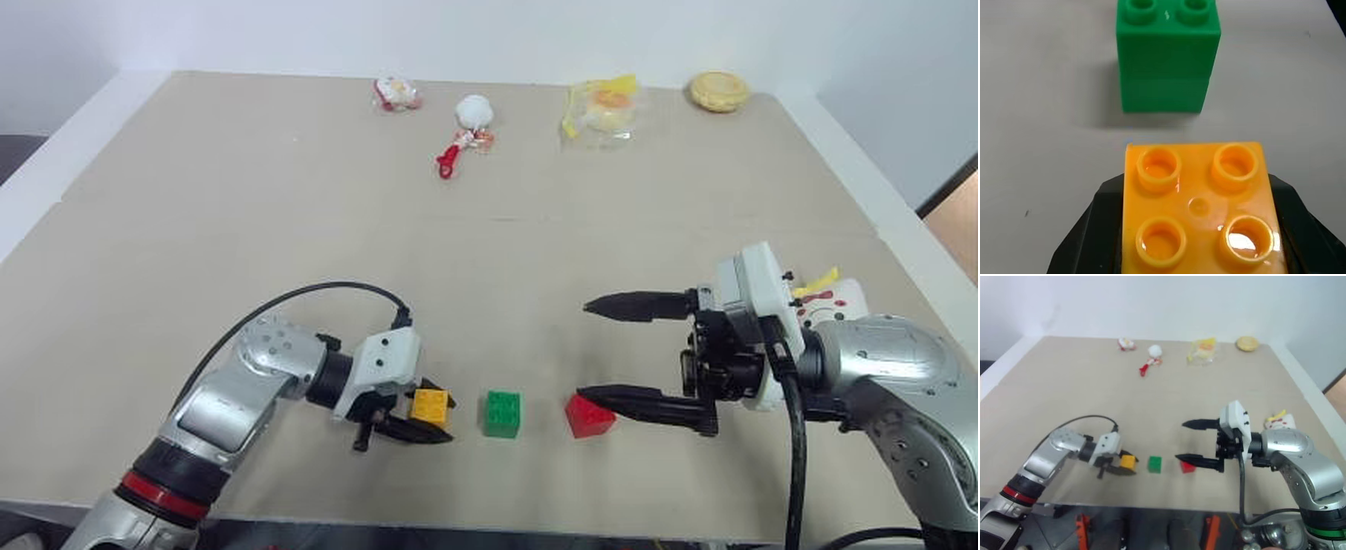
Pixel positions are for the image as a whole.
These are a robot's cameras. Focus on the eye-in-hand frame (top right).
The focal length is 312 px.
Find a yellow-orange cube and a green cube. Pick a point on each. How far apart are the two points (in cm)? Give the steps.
Yellow-orange cube: at (1199, 218), depth ≈ 6.8 cm
Green cube: at (1166, 43), depth ≈ 9.3 cm
Gap in the image plane ≈ 4.8 cm
Depth gap = 9.3 − 6.8 = 2.5 cm
Distance = √(gap in the image plane² + depth gap²) = √(4.8² + 2.5²) = 5.4 cm
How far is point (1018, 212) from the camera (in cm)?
9.6
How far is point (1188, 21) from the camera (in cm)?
9.1
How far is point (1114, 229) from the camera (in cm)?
7.0
